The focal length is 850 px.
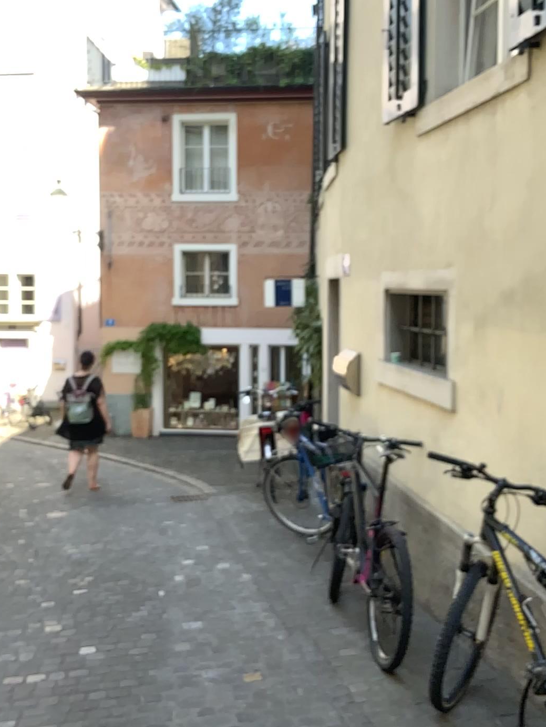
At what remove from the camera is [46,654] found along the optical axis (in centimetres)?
435

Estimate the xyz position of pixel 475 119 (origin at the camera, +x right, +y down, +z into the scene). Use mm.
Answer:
(983, -1185, 4098)

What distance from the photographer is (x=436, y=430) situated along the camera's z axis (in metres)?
4.71

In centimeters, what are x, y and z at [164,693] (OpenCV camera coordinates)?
(-48, 147, 383)

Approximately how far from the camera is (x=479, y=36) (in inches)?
177

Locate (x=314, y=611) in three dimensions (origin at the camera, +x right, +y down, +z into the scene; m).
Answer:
(0.23, 1.41, 4.91)

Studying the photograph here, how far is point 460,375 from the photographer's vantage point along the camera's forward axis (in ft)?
14.4

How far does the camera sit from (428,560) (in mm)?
4778

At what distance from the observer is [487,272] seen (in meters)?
4.01

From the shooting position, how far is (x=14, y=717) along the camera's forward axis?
3650 millimetres

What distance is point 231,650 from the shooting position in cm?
433

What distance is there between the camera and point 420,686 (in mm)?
3815
